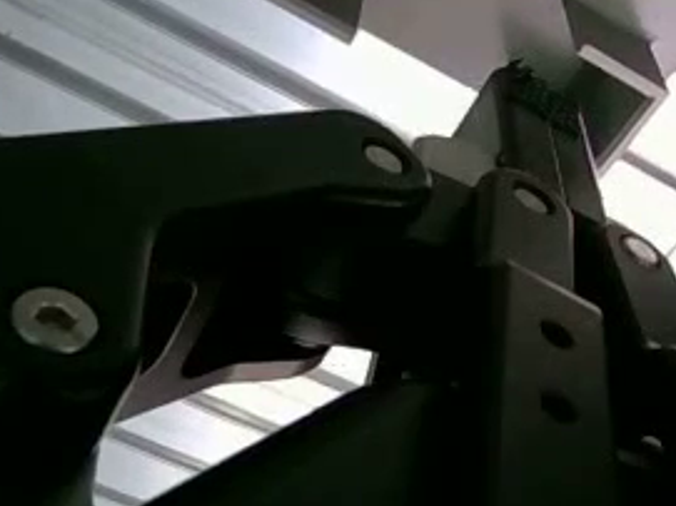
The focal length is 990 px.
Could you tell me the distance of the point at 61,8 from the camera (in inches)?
13.66

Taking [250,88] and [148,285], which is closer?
[148,285]

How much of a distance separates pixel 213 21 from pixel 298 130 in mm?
240

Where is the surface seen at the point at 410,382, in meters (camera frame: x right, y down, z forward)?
(0.007, 0.012, 0.092)

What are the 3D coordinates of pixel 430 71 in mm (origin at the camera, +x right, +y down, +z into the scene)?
(33, -65, 347)

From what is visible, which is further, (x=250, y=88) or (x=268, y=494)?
(x=250, y=88)

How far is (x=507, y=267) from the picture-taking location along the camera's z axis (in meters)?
0.102

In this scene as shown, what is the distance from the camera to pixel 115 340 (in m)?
0.080

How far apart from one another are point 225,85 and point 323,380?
0.145m

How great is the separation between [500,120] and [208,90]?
22.4 cm

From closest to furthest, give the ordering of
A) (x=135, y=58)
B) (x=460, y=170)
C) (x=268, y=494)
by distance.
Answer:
(x=268, y=494)
(x=460, y=170)
(x=135, y=58)

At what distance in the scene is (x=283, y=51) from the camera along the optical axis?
34.8cm

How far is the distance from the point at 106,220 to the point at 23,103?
29.9cm

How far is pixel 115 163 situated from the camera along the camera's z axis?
0.321ft

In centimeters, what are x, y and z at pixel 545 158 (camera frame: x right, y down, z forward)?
(3.1, -1.4, 14.6)

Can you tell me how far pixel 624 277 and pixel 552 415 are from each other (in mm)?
39

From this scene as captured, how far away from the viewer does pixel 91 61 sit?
1.174 feet

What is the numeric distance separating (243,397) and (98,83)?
157 mm

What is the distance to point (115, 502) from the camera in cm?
48.9

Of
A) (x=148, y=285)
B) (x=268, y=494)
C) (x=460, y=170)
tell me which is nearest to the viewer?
(x=268, y=494)

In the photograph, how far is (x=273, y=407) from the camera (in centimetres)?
44.8

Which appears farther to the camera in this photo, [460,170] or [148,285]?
[460,170]

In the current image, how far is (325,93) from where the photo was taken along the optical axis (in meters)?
0.357
